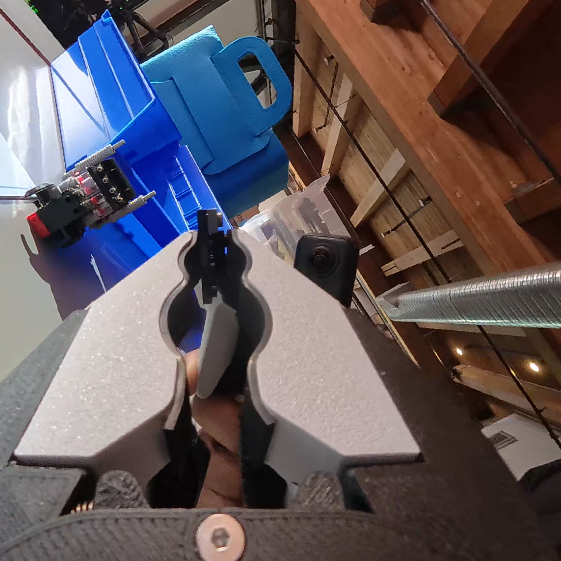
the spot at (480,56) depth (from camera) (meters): 3.205
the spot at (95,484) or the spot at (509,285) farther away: spot at (509,285)
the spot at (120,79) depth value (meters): 0.369
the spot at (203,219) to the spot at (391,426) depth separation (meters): 0.060
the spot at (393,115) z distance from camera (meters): 4.076
